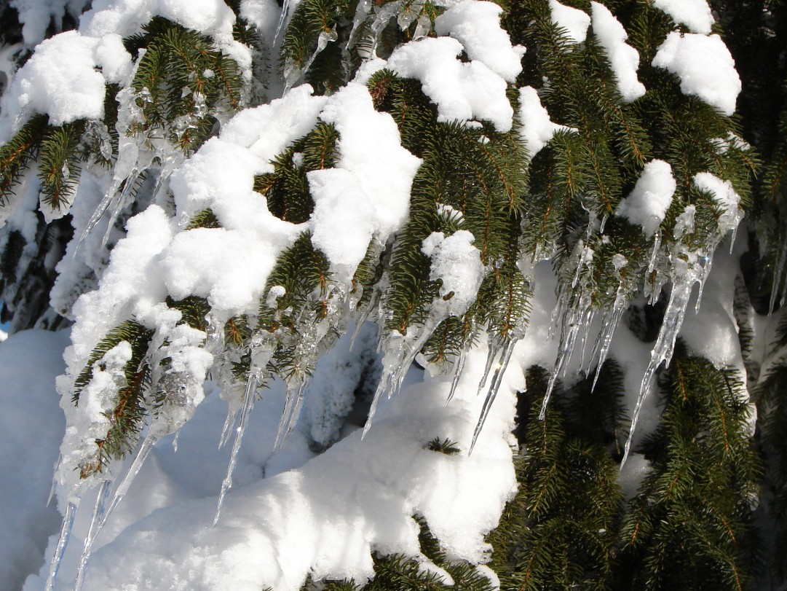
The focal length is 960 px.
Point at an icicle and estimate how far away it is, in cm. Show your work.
Location: (662, 346)
Edge pixels: (620, 466), (691, 271)
Apparent size = √((691 - 620)² + (466 - 271)²) = 208 px
Actual size ≈ 23.1 cm
Depth = focal length × actual size / apparent size = 960 × 23.1 / 208 = 106.6 cm
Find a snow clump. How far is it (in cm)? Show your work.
Location: (702, 68)
Edge pixels: (666, 36), (736, 100)
Apparent size = √((736 - 666)² + (100 - 36)²) = 95 px
Actual size ≈ 10.7 cm
Depth = focal length × actual size / apparent size = 960 × 10.7 / 95 = 108.1 cm
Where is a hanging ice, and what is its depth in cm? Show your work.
Location: (247, 406)
Edge pixels: (215, 525), (266, 335)
Apparent size = √((266 - 215)² + (525 - 335)²) = 197 px
Actual size ≈ 17.9 cm
Depth = focal length × actual size / apparent size = 960 × 17.9 / 197 = 87.2 cm
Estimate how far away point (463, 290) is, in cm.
87.8
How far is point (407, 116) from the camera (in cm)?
97.7
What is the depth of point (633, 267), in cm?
100.6
